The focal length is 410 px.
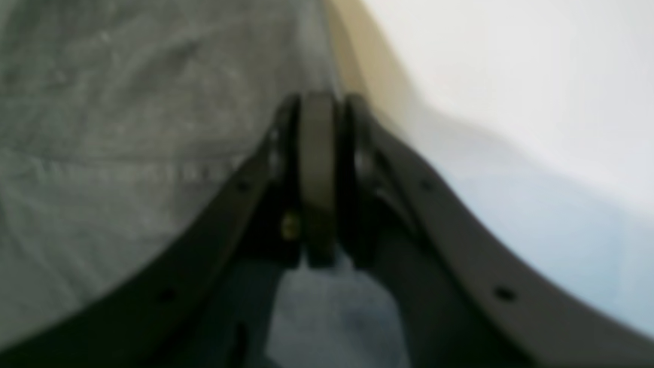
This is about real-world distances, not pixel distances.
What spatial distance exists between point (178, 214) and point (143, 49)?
0.187ft

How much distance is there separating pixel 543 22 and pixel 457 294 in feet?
0.34

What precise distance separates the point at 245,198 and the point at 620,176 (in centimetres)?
13.5

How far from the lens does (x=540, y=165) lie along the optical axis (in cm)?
14.5

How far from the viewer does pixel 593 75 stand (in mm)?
130

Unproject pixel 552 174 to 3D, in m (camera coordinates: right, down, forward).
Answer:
(0.080, -0.004, 0.146)

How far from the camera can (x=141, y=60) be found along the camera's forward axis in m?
0.13

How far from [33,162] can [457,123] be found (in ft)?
0.49

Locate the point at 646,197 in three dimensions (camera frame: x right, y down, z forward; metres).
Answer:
(0.114, 0.005, 0.146)

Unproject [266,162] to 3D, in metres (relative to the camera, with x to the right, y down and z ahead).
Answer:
(-0.014, -0.005, 0.092)

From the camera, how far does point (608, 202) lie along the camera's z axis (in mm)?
149

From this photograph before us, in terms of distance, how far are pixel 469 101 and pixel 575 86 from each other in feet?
0.11

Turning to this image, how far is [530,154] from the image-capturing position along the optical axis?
0.14 m

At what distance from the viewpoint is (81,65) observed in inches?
5.31

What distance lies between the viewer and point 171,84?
0.13 meters

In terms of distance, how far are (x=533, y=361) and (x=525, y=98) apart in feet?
0.36

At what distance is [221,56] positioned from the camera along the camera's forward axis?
13.0 cm

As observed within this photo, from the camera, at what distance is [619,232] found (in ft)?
0.50
